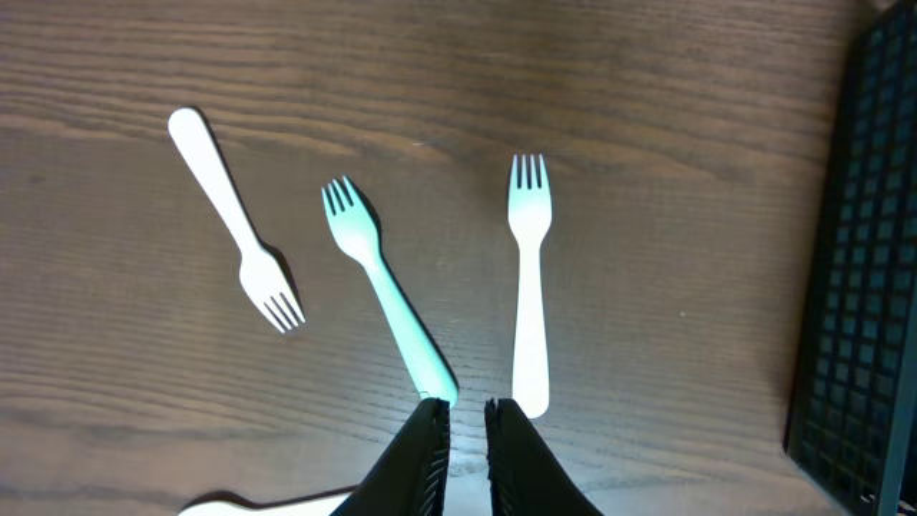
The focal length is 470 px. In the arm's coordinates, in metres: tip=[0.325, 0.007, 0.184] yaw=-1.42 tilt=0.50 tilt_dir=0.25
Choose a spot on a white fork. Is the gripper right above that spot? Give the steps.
White fork: at (262, 278)
Going straight down, the gripper lands at: (477, 326)
Offset right in the picture ≈ -0.134 m
Offset up in the picture ≈ 0.028 m
Picture right, in the arm's axes = (cos(yaw), sin(yaw)) = (cos(-1.42), sin(-1.42)) = (0.150, -0.989)
Picture up, in the arm's axes = (-sin(yaw), cos(yaw)) = (0.989, 0.150)
Move = offset right · picture right + offset up · picture up = -0.134 · (0.150, -0.989) + 0.028 · (0.989, 0.150) = (0.008, 0.137) m
Goal = tip + move = (0.325, 0.007) + (0.008, 0.137) = (0.333, 0.144) m
Distance to move = √(0.008² + 0.137²) = 0.137 m
Lined up (within 0.02 m)? 0.137 ≥ 0.02, so no
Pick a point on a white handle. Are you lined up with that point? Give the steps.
White handle: at (195, 144)
Going straight down, the gripper lands at: (477, 326)
Offset right in the picture ≈ -0.183 m
Offset up in the picture ≈ 0.115 m
Picture right, in the arm's axes = (cos(yaw), sin(yaw)) = (cos(-1.42), sin(-1.42)) = (0.150, -0.989)
Picture up, in the arm's axes = (-sin(yaw), cos(yaw)) = (0.989, 0.150)
Move = offset right · picture right + offset up · picture up = -0.183 · (0.150, -0.989) + 0.115 · (0.989, 0.150) = (0.086, 0.198) m
Goal = tip + move = (0.325, 0.007) + (0.086, 0.198) = (0.411, 0.205) m
Distance to move = √(0.086² + 0.198²) = 0.216 m
Lined up (within 0.02 m)? 0.216 ≥ 0.02, so no
